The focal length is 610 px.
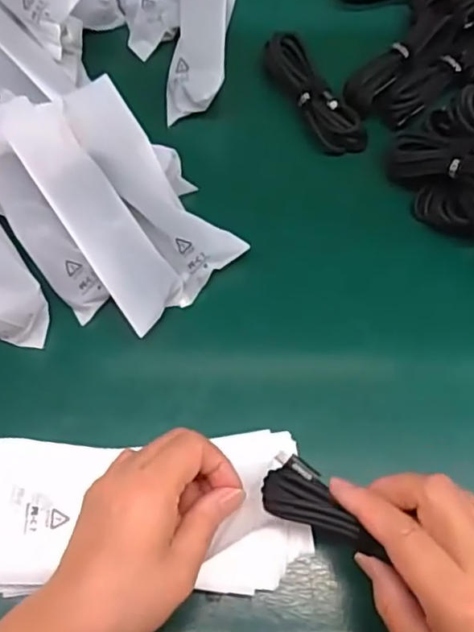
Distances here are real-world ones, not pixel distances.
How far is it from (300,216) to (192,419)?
0.578 feet

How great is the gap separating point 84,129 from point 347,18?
264mm

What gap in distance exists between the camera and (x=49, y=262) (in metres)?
0.417

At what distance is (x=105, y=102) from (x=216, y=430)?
227 mm

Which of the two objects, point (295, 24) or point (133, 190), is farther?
point (295, 24)

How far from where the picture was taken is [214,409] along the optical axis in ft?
1.294

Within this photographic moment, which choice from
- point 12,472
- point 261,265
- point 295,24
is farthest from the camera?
point 295,24

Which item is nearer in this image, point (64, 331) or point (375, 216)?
point (64, 331)

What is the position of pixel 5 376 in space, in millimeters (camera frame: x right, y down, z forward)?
(-156, 40, 403)

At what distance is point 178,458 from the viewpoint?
301 millimetres

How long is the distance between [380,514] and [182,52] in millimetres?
369

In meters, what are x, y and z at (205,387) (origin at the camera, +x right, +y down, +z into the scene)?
(-0.021, 0.048, 0.402)

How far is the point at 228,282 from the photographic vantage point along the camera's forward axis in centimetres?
43.9

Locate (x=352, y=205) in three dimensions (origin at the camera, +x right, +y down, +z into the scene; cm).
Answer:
(8.5, -8.1, 46.4)

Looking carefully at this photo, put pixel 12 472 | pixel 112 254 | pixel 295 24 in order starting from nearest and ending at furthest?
pixel 12 472 → pixel 112 254 → pixel 295 24

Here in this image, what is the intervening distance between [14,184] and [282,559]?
0.298 meters

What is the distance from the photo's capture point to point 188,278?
0.419 meters

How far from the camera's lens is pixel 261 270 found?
0.445 meters

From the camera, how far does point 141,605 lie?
273 millimetres

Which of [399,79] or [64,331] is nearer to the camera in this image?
[64,331]

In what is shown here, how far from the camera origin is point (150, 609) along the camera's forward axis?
0.275m

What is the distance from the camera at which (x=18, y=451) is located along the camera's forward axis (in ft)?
1.186

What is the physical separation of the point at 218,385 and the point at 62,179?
16.6 cm
